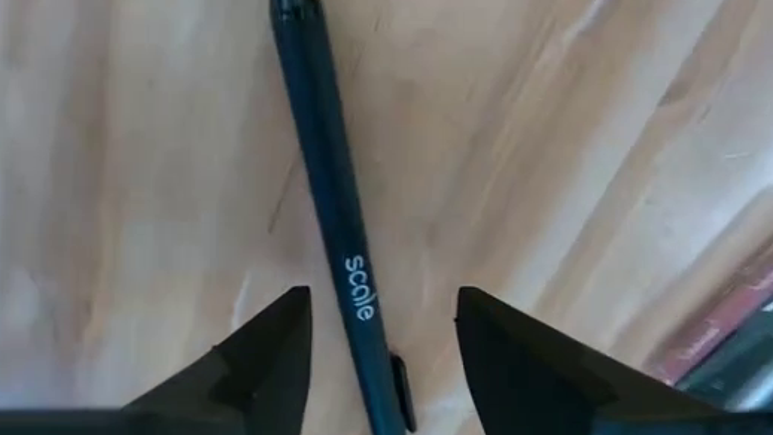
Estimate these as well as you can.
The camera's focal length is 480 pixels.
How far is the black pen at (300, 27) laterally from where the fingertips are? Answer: 1.8 cm to the left.
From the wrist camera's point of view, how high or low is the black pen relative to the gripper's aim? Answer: 5.9 cm up.
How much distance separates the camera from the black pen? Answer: 8.5 cm.
